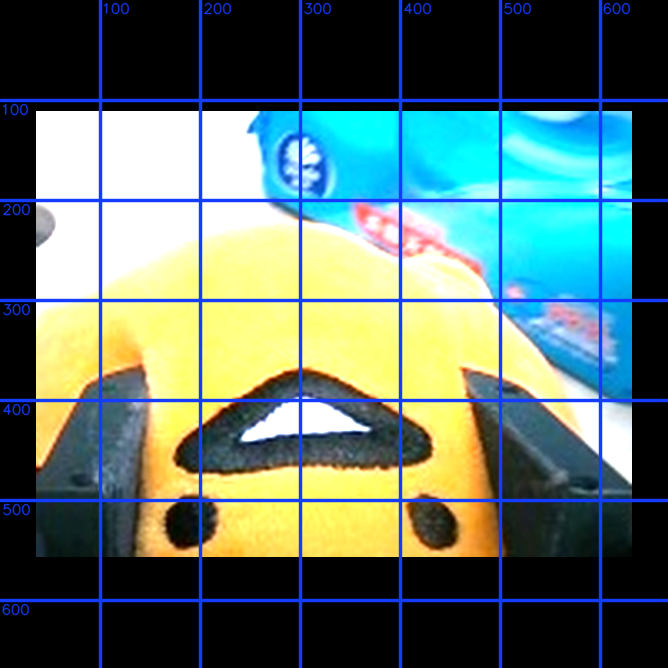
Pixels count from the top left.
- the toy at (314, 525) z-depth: 8cm
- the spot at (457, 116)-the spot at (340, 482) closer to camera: the spot at (340, 482)
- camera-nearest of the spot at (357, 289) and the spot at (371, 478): the spot at (371, 478)
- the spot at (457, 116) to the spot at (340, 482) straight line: 22cm
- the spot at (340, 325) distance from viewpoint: 10cm
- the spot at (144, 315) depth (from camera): 10cm
